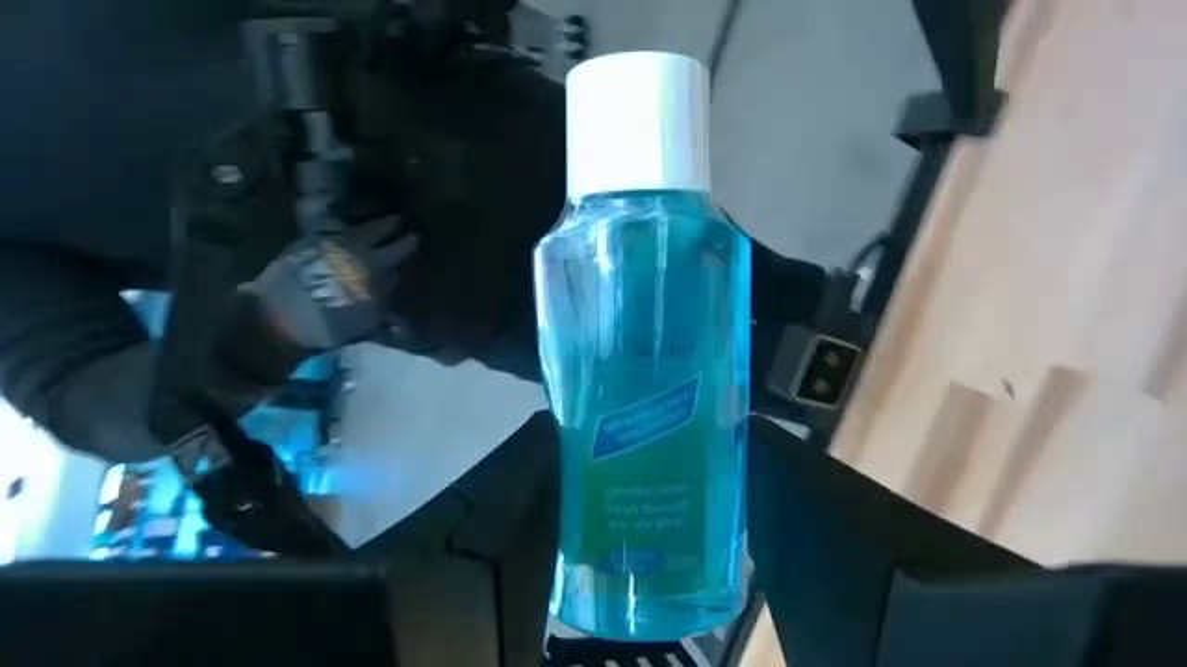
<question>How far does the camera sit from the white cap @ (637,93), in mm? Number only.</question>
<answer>84</answer>
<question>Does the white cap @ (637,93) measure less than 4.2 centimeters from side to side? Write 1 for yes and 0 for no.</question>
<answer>1</answer>
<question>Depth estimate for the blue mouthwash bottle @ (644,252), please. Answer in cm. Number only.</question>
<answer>8.5</answer>
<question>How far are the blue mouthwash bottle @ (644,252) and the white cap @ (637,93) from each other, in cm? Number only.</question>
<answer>2.2</answer>
